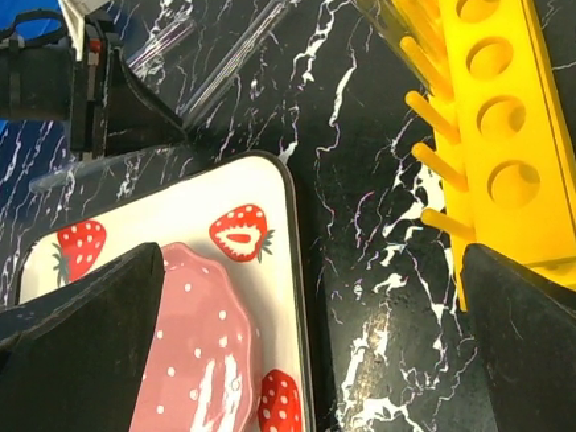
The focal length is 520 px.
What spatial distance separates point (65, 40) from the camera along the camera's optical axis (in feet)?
1.289

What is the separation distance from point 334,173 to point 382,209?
0.050 metres

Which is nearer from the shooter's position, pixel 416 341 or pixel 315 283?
pixel 416 341

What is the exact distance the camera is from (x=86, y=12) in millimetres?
343

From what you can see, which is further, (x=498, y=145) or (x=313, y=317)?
(x=313, y=317)

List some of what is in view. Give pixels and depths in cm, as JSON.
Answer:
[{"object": "yellow rack", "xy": [546, 128], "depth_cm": 21.2}]

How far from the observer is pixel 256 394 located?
0.348m

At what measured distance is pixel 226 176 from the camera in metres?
0.425

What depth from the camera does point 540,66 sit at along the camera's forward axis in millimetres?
224

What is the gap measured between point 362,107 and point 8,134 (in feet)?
1.736

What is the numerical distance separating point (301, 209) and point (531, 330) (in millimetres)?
294

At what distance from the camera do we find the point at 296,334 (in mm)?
347

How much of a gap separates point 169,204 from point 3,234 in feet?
0.968

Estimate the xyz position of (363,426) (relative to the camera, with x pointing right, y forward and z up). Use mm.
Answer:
(47, 325, -130)

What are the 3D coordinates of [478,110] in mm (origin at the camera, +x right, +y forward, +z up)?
(88, 230, 48)

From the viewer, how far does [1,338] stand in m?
0.084

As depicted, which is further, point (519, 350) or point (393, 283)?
point (393, 283)

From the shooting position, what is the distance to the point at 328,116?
1.298ft
